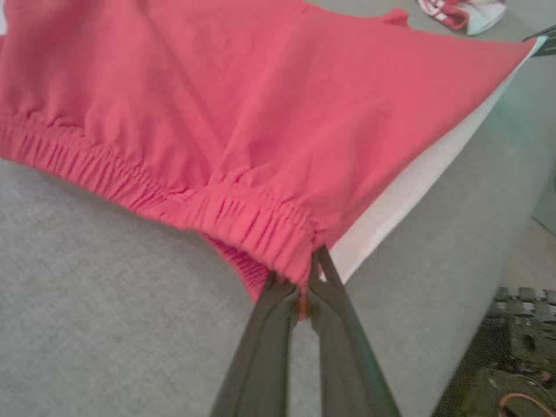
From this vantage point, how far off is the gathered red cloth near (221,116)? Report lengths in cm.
Roughly 16.6 centimetres.
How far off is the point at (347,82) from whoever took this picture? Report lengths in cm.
Roughly 18.4 centimetres.
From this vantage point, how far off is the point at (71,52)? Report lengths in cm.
Roughly 15.7 centimetres.
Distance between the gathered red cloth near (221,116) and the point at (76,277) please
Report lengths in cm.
Roughly 10.8 centimetres.
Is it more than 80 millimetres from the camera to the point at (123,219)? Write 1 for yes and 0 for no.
1
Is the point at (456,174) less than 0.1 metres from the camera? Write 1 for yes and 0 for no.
0
